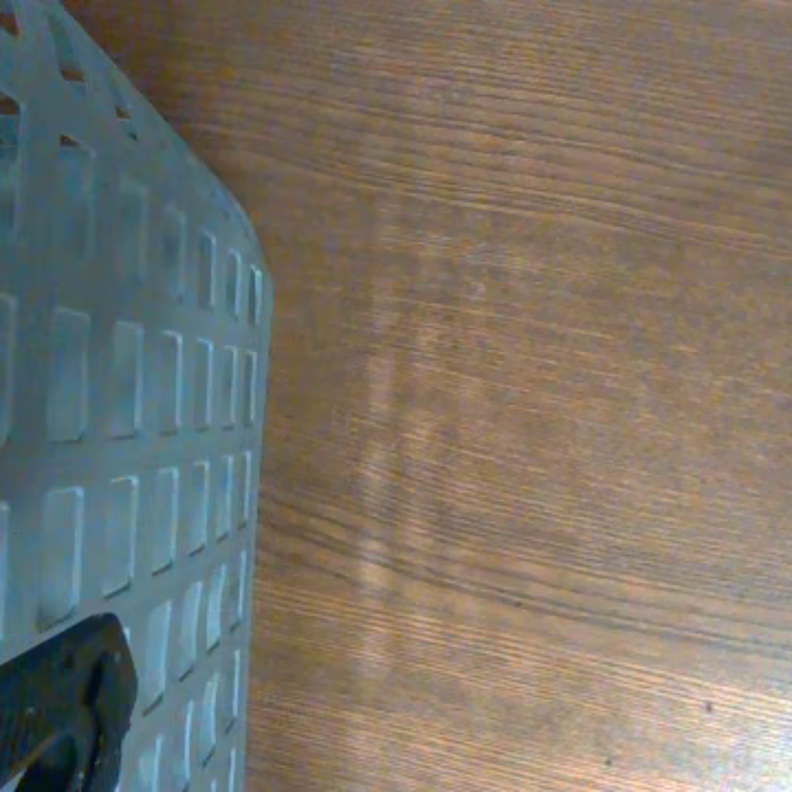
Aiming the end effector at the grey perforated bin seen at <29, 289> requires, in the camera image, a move up.
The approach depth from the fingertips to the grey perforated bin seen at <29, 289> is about 56 mm.
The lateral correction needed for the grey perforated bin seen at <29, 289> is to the left.
